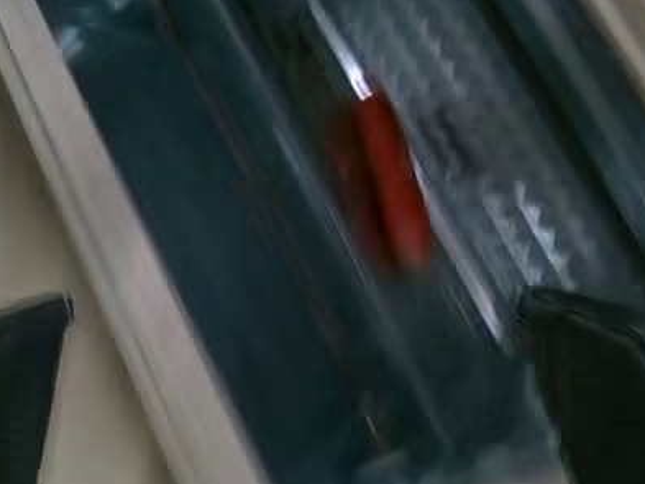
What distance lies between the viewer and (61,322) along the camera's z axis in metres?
0.094

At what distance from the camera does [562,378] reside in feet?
0.281

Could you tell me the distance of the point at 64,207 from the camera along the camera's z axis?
20.2cm

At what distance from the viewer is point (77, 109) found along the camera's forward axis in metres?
0.204

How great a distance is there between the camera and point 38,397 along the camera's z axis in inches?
3.27

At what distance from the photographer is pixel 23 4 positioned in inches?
8.20

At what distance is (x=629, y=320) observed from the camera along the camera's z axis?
0.265 ft

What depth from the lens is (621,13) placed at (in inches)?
6.05

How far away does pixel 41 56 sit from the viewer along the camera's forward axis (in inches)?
8.10
